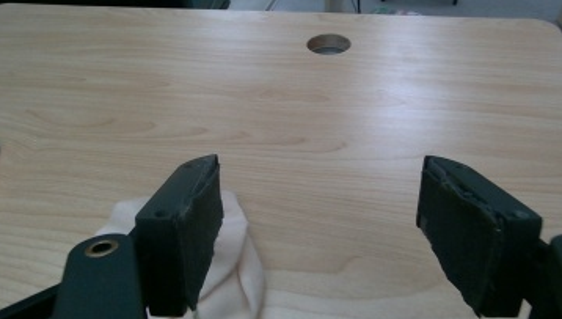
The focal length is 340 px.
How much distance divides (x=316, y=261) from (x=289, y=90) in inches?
7.05

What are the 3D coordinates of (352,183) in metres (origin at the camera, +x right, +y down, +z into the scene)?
(0.051, 0.017, 0.239)

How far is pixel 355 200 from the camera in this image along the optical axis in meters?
0.23

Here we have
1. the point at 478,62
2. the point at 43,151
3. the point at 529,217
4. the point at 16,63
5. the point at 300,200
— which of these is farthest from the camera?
the point at 16,63

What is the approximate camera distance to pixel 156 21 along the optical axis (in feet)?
1.53

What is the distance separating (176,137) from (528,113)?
295 millimetres

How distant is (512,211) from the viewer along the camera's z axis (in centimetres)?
6.6

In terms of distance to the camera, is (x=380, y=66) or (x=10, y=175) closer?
(x=10, y=175)

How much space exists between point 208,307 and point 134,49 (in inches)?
13.23

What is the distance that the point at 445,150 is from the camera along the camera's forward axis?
25.5 centimetres

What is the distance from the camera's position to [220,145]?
279 millimetres

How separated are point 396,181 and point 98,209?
21.0 cm

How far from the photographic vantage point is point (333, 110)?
298mm

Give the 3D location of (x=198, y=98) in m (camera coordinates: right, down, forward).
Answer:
(-0.078, -0.058, 0.329)

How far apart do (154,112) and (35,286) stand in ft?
0.55

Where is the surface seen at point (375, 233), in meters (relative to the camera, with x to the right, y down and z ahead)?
(0.059, 0.046, 0.210)

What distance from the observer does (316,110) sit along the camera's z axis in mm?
300

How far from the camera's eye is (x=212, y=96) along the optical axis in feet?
1.08

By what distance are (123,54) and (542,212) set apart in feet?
1.41

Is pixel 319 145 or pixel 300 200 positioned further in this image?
pixel 319 145

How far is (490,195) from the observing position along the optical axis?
72 millimetres

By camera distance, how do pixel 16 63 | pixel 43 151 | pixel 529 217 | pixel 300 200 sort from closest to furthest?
pixel 529 217
pixel 300 200
pixel 43 151
pixel 16 63
